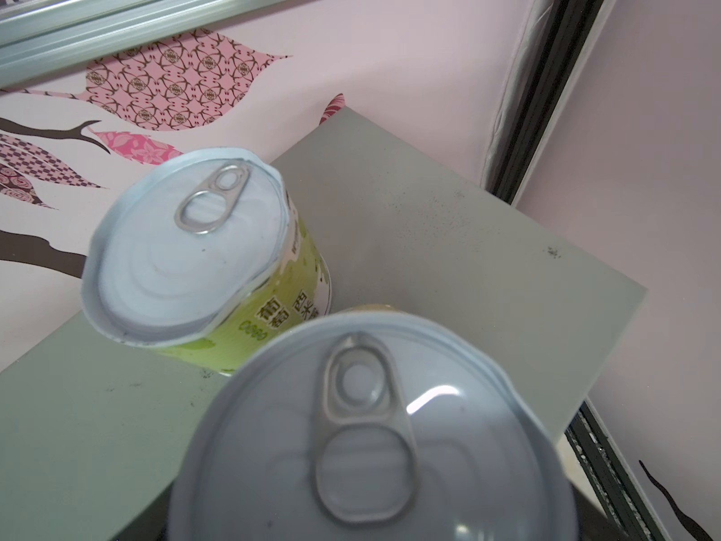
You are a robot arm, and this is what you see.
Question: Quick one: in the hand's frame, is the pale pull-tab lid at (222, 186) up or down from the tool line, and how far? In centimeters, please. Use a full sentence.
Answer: The up/down move of the end effector in its own frame that lines it up with the pale pull-tab lid at (222, 186) is 5.8 centimeters up.

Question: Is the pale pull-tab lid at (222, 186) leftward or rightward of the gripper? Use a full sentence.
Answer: Relative to the end effector, the pale pull-tab lid at (222, 186) falls on the left.

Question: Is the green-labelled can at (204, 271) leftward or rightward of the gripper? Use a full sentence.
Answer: Relative to the end effector, the green-labelled can at (204, 271) falls on the left.

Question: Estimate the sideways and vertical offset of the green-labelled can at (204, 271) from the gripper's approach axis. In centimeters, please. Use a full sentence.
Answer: Aligning the claw with the green-labelled can at (204, 271) in the gripper's frame takes 5.2 centimeters left and 3.9 centimeters up.

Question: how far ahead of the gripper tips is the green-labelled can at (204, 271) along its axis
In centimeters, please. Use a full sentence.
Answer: In the gripper's forward direction, the gap from the tips to the green-labelled can at (204, 271) measures 2.6 centimeters.

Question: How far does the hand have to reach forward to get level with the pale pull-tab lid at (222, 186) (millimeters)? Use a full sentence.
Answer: The forward distance from the fingertips along the tool axis to the pale pull-tab lid at (222, 186) is 53 millimeters.

